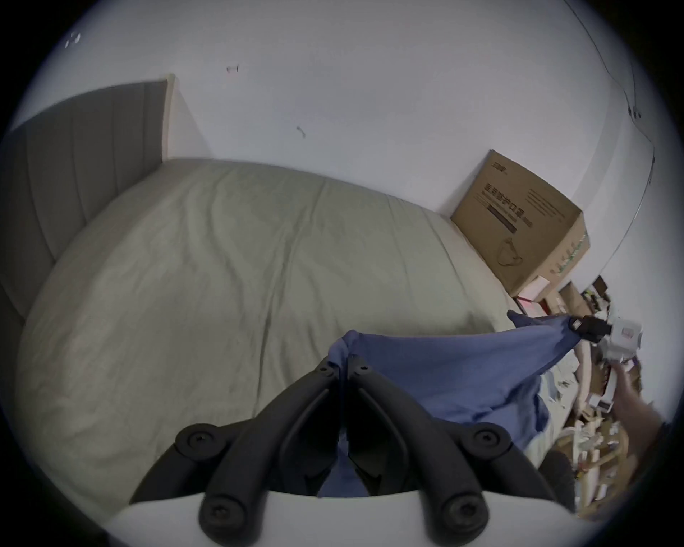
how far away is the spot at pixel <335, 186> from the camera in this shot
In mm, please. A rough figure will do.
approximately 754 mm

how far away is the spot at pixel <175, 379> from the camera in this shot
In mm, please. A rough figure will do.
approximately 171 mm

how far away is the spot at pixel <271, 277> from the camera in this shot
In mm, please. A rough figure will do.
approximately 338 mm

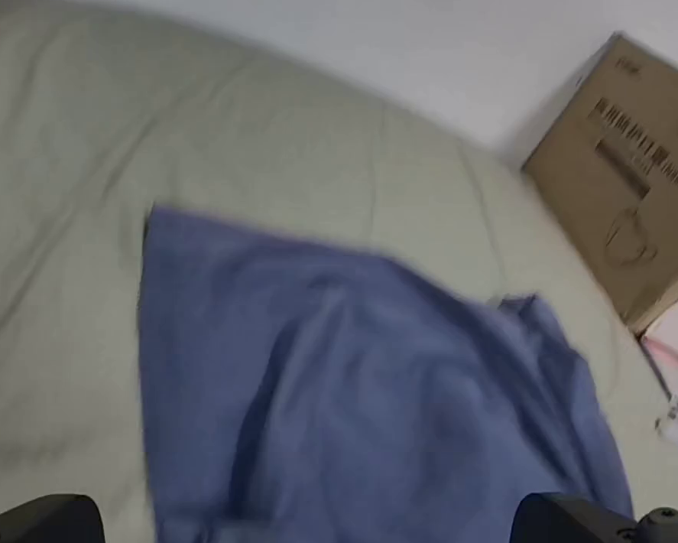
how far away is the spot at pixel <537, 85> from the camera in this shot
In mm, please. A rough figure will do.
approximately 1023 mm

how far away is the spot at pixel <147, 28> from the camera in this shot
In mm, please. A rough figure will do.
approximately 705 mm

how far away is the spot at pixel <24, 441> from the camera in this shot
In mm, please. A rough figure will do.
approximately 186 mm

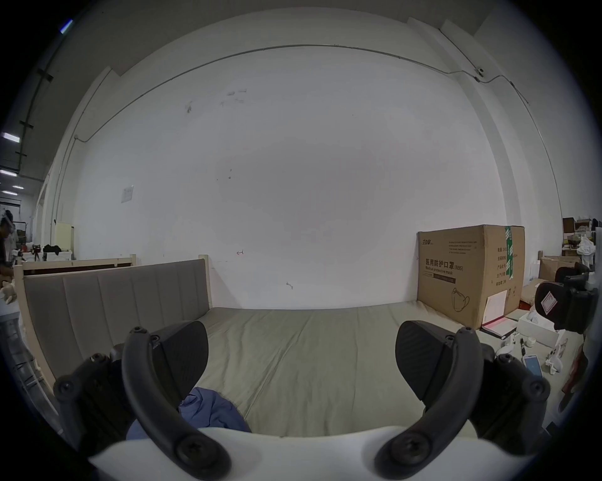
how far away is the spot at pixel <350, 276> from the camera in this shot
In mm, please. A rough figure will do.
approximately 1129 mm

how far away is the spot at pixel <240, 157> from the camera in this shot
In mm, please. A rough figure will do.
approximately 1186 mm

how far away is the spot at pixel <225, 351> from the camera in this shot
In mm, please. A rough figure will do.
approximately 590 mm

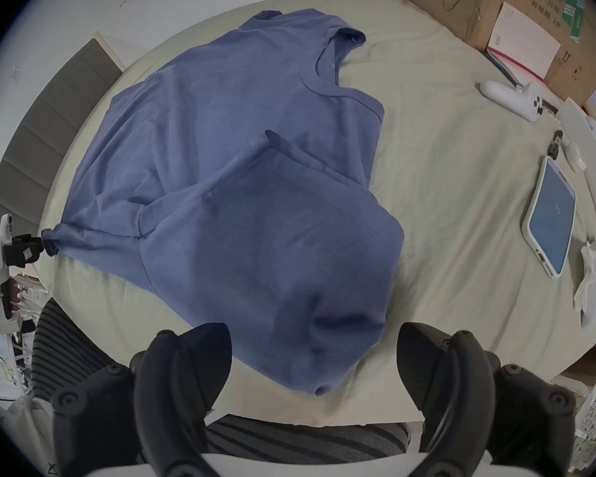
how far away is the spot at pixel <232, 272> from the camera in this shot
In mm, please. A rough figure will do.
approximately 189 mm

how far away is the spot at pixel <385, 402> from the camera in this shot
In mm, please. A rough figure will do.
approximately 117 mm

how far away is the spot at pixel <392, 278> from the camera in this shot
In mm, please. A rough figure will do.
approximately 131 mm

